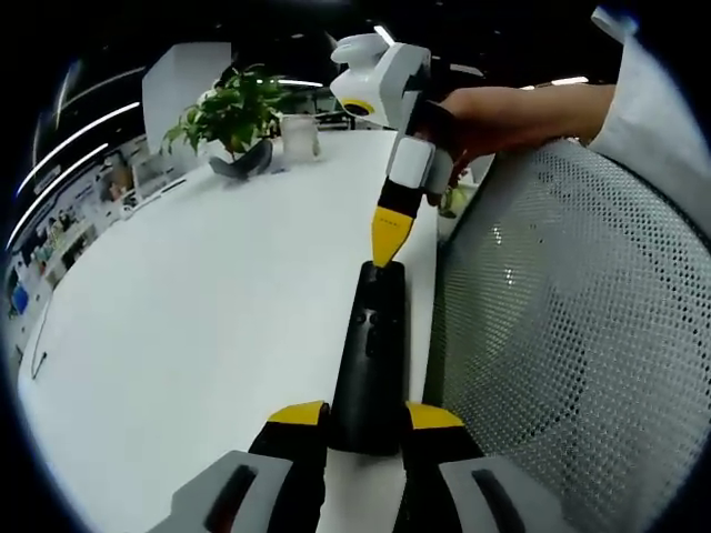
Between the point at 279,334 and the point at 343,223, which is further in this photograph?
the point at 343,223

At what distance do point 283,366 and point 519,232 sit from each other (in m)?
0.19

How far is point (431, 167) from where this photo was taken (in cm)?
12.9

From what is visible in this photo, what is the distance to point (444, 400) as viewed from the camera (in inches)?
5.81

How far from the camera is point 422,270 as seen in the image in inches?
8.53

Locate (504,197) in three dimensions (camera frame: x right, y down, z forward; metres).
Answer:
(0.117, -0.075, 0.165)

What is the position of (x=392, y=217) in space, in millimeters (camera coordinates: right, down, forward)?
(17, -45, 151)

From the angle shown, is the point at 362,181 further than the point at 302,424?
Yes

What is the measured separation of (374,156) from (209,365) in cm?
63.7

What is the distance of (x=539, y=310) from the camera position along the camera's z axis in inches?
4.30

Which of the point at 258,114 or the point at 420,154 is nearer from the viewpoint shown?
the point at 420,154

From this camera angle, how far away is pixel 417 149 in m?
0.12

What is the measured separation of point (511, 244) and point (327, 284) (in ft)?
0.51

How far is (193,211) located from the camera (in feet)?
1.22

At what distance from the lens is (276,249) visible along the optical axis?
0.25m

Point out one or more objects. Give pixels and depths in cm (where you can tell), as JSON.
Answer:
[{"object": "potted plant", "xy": [233, 111], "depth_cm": 39.3}, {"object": "black remote", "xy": [370, 333], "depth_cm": 12.9}, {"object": "glass", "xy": [299, 138]}]

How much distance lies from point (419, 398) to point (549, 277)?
0.11 m

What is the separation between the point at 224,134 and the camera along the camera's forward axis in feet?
1.43
